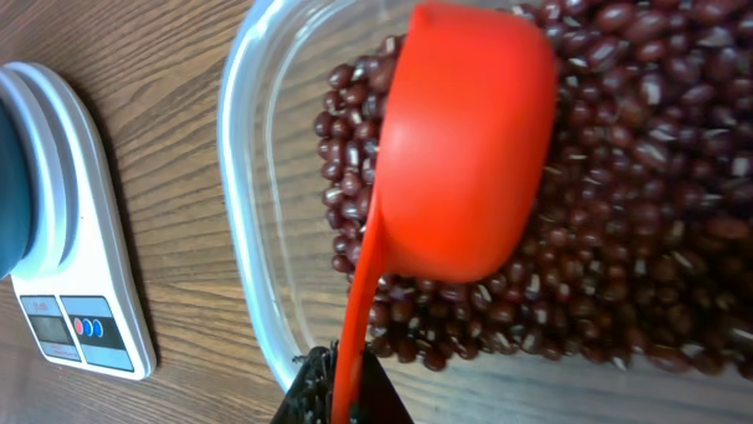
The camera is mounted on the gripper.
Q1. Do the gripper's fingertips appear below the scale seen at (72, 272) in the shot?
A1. yes

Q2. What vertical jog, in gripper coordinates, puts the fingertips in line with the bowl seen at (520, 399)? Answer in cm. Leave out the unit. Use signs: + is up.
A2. -4.8

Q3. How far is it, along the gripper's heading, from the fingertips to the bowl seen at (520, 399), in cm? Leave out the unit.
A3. 3.5

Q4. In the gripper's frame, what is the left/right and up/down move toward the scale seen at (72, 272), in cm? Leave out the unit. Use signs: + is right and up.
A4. [-18.7, -7.0]

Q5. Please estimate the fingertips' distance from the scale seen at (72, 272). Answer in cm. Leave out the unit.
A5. 25.3

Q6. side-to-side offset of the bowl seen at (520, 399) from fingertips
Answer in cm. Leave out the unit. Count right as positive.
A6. 6.1

